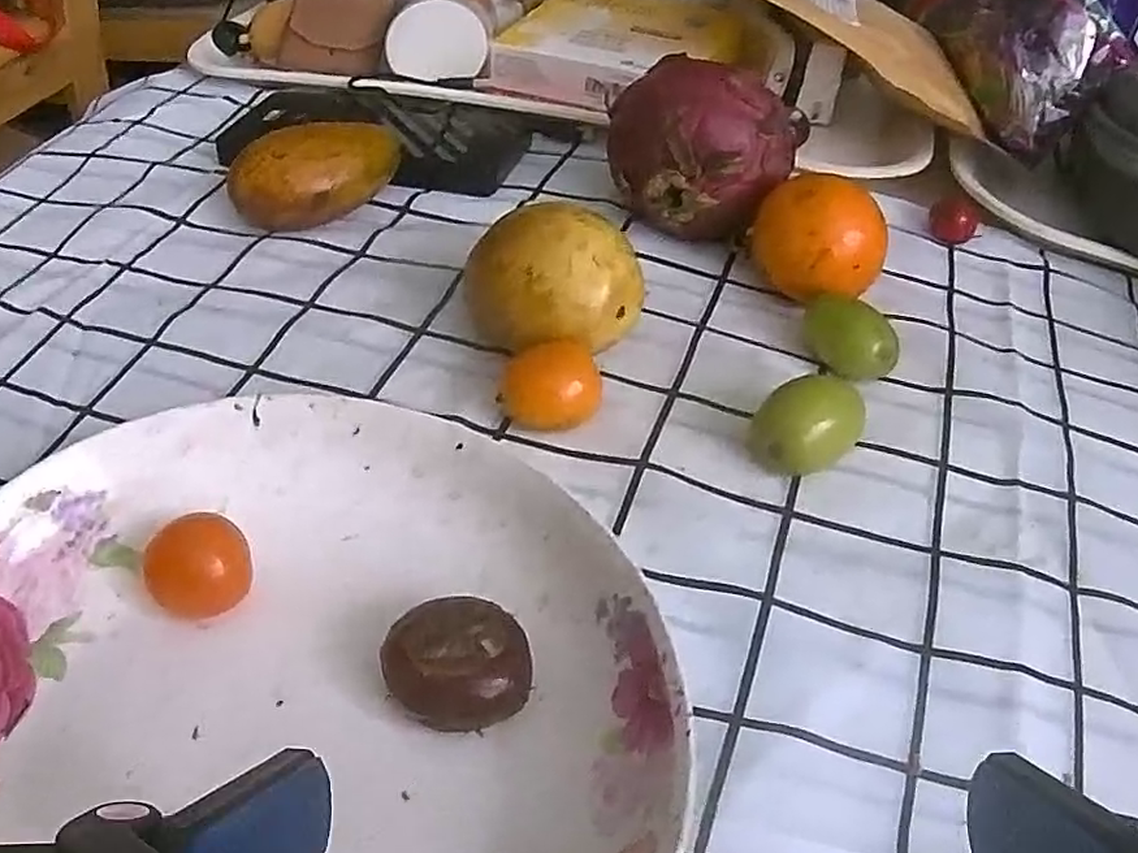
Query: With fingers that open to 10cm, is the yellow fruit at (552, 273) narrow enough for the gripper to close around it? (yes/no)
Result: Yes.
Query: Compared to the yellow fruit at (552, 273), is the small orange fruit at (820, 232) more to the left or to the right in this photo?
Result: Right.
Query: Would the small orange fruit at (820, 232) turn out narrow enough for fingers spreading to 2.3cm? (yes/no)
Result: No.
